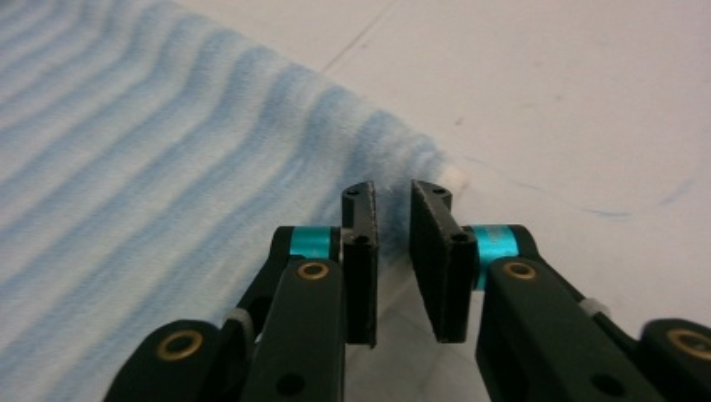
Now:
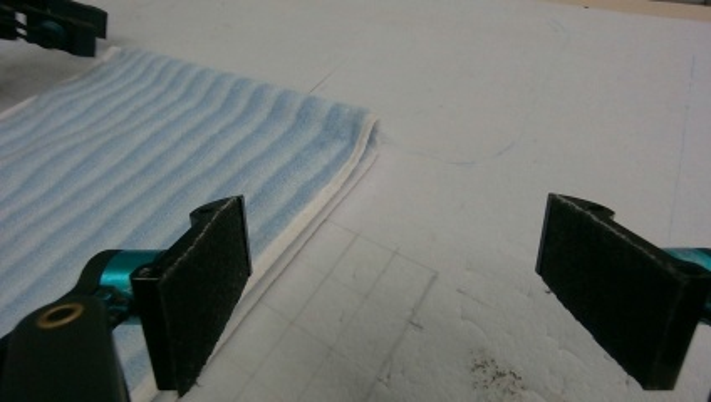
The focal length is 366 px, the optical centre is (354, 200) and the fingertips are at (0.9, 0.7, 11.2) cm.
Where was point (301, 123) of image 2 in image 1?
[313, 138]
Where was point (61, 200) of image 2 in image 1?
out of view
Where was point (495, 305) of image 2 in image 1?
out of view
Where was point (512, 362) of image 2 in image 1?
out of view
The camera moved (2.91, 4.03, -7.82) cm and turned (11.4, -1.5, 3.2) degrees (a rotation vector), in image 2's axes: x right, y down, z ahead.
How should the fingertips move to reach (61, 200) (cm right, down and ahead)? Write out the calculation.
In image 1: out of view, so can't triangulate
Estimated depth ≈ 20.4 cm
Right of the camera ≈ -16.6 cm
Down from the camera ≈ 0.0 cm
From the fingertips = (right, down, depth) - fingertips = (-16.6, 0.0, 20.4) - (0.9, 0.7, 11.2) = (-17.5, -0.7, 9.2) cm
Between the fingers? no
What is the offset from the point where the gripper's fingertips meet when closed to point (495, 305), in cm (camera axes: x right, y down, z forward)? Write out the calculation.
In image 1: out of view, so can't triangulate
Estimated depth ≈ 13.9 cm
Right of the camera = (x - centre x) · depth / focal length = (495 - 354) · 13.9 / 366 = 5.4 cm
Down from the camera = (y - centre y) · depth / focal length = (305 - 200) · 13.9 / 366 = 4.0 cm
From the fingertips = (right, down, depth) - fingertips = (5.4, 4.0, 13.9) - (0.9, 0.7, 11.2) = (4.5, 3.3, 2.7) cm
Between the fingers? no
